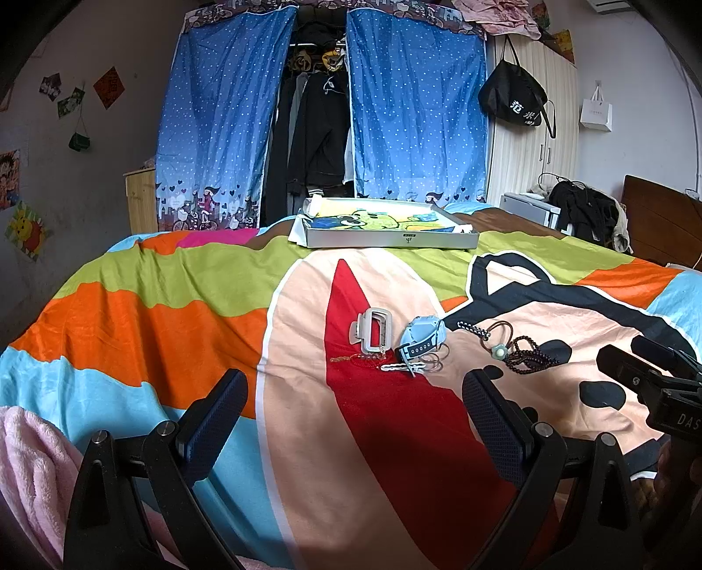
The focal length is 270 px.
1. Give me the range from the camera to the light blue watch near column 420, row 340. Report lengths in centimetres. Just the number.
36.2
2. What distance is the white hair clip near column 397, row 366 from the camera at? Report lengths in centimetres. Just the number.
33.8
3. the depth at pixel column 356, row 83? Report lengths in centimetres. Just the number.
90.5
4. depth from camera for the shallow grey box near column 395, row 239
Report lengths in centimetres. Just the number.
47.6
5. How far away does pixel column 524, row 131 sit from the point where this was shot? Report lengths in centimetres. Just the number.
102.8
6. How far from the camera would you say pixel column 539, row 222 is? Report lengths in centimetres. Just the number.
90.8
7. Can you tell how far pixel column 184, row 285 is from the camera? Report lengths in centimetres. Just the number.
40.3
